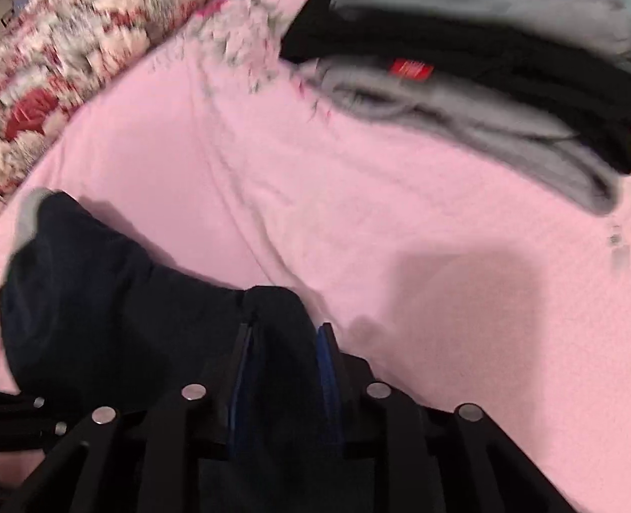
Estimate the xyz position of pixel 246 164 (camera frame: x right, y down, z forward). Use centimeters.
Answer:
(-5.0, -6.8, 21.6)

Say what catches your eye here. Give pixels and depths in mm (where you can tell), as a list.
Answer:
- floral red-and-white pillow (42, 69)
- pants (102, 300): 153 mm
- pink sheet (392, 240): 181 mm

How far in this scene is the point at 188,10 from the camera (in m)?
0.33

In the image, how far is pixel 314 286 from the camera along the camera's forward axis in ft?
0.57

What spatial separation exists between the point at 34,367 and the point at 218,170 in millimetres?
201

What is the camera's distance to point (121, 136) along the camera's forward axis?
0.842 feet

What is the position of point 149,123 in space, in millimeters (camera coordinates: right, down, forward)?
(-163, -134, 256)

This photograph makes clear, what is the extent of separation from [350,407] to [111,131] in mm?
349

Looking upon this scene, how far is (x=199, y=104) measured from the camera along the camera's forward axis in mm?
253

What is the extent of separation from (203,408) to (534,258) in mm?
200

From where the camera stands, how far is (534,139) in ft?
0.53

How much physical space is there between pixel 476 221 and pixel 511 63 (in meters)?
0.10

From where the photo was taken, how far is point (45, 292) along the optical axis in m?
0.15

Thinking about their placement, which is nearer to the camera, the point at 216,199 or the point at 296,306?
the point at 296,306

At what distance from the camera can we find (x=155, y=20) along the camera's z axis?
29.2 cm

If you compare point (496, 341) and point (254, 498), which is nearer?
point (254, 498)

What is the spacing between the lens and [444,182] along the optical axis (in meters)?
0.19

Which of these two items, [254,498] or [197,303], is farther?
[197,303]
